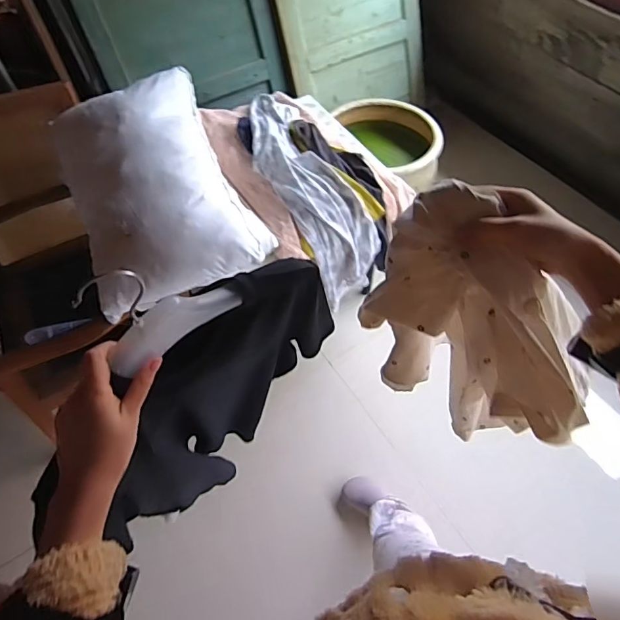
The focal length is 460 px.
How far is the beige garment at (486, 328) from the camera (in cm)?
57.2
